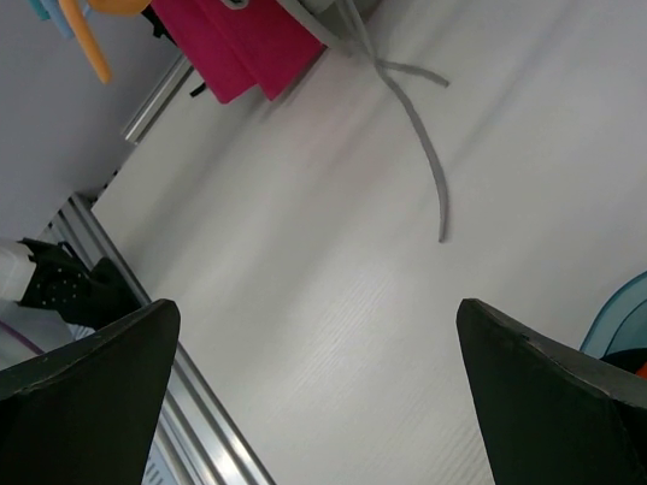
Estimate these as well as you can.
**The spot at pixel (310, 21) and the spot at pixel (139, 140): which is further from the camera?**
spot at pixel (139, 140)

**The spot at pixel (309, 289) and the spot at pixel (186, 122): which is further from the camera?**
spot at pixel (186, 122)

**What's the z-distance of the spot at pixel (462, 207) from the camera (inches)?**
18.3

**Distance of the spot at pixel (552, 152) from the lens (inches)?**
17.3

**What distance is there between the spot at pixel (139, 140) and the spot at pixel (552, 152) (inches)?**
25.9

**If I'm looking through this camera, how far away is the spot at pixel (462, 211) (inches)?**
18.3

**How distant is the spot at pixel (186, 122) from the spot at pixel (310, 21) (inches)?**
11.9

